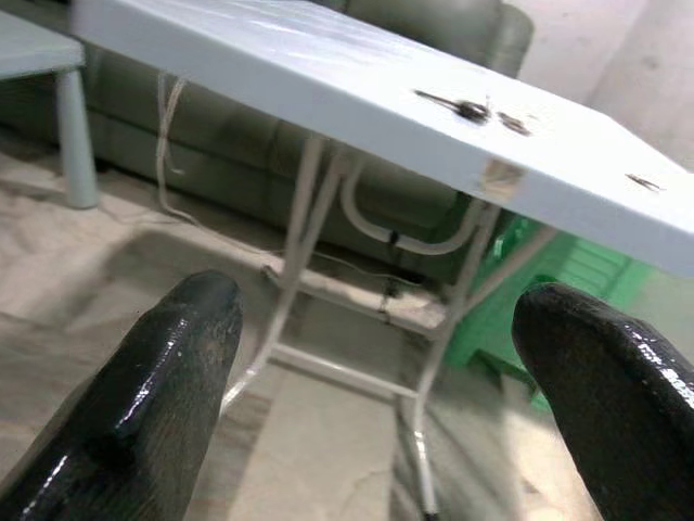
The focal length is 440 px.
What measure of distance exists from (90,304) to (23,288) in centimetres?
14.5

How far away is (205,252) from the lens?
4.155 ft

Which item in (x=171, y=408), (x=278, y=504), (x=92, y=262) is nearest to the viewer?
(x=171, y=408)

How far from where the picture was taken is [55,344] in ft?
2.901

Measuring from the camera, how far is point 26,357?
2.779 feet

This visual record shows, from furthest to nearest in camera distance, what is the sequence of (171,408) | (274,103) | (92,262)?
(92,262) → (274,103) → (171,408)

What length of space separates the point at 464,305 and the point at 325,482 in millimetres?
447

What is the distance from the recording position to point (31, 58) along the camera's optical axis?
91.8 cm

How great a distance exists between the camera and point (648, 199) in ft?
1.269

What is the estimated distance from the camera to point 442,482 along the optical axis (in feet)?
3.046

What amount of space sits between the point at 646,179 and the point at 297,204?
540mm

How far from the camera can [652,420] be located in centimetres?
6.2

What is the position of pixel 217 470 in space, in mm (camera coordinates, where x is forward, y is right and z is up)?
(810, -250, -393)

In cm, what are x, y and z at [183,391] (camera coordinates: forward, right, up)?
(6.8, -2.6, -2.1)

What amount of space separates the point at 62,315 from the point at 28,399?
0.201 m

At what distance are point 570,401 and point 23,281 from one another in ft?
3.886

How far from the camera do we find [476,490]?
0.941 metres

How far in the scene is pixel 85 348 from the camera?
896 millimetres

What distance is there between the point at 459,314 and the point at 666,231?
54.6cm

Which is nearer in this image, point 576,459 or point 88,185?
point 576,459

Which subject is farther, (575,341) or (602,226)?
(602,226)

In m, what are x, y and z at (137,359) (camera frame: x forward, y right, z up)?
(0.064, -0.031, -0.015)

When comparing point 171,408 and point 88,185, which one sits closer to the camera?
point 171,408
